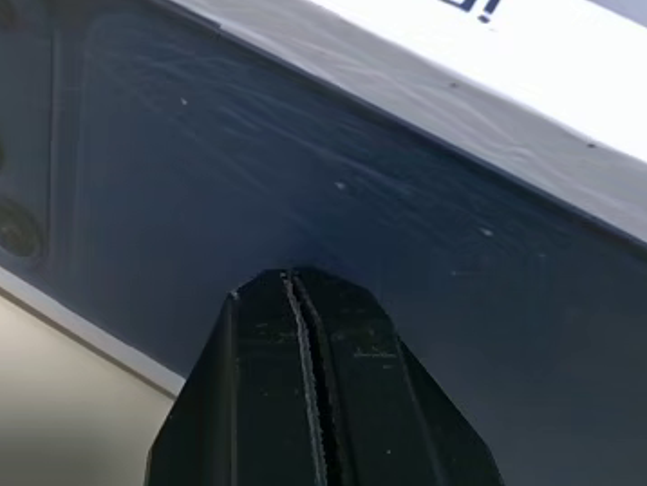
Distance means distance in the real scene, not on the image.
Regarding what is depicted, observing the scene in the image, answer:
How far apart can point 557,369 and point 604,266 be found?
0.056ft

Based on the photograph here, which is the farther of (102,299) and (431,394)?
(102,299)

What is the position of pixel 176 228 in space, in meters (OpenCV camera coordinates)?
(-0.022, -0.002, 0.107)

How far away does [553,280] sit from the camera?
88mm

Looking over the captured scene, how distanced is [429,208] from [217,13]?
0.112ft

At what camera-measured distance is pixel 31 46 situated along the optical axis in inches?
3.77

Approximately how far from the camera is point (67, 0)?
0.290 feet

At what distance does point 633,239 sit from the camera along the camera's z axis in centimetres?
8.2

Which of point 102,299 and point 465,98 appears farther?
point 102,299

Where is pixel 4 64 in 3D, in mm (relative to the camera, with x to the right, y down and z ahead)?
(-47, -27, 100)

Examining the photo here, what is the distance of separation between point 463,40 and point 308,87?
18 mm

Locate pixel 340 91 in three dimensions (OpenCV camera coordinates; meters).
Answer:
(0.002, -0.018, 0.083)

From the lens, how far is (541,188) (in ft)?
0.270

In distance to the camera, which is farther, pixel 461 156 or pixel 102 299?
pixel 102 299

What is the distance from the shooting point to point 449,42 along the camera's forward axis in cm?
8.0

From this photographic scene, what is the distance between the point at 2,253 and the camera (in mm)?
134

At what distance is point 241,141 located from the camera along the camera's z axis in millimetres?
91

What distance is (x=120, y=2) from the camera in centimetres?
8.6

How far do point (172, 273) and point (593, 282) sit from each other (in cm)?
6.2
